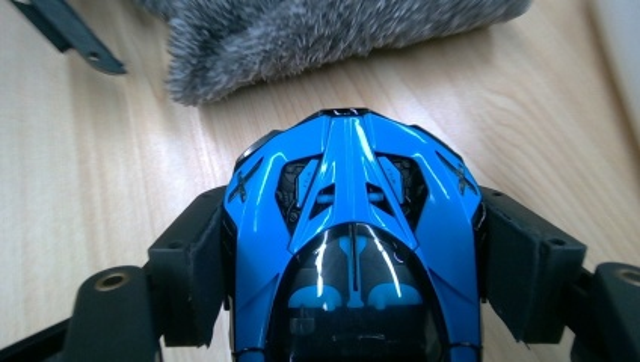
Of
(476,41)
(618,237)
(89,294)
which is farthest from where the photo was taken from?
(476,41)

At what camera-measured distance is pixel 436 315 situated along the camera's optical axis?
71 millimetres

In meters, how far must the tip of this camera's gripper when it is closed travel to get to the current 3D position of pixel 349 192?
0.039

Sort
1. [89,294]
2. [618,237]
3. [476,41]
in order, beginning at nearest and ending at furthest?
[89,294]
[618,237]
[476,41]

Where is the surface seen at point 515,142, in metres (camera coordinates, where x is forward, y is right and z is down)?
(0.151, 0.091, -0.018)

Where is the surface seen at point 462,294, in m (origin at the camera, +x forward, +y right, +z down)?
(0.073, 0.032, 0.026)

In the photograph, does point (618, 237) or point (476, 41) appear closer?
point (618, 237)

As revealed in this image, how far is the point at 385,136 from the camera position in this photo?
0.078 meters

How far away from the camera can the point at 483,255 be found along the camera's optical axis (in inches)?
3.17

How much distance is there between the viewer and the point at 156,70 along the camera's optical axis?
0.166 metres

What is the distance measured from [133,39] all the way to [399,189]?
0.556 ft

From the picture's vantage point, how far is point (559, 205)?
141 mm

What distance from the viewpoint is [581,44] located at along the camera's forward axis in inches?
6.61

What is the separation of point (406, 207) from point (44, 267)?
0.492 feet

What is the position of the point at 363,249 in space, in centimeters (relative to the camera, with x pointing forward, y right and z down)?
(7.2, 0.9, 1.5)

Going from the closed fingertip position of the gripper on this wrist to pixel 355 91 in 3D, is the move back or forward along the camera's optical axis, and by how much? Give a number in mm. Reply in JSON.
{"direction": "forward", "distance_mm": 48}

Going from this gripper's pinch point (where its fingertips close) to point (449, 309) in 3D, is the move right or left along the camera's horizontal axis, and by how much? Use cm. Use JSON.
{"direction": "right", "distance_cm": 2.0}

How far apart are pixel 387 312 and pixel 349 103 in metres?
0.111

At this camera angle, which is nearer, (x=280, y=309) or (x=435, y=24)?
(x=280, y=309)

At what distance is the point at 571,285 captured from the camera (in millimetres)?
64

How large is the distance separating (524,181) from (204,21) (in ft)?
0.498

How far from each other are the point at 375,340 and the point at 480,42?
162 mm

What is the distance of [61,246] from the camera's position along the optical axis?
0.138m

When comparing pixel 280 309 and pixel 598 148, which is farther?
pixel 598 148

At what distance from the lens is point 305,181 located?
0.076m

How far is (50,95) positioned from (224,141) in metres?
0.093

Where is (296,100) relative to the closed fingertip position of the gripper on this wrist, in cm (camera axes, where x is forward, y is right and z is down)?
(4.7, -2.0, -4.6)
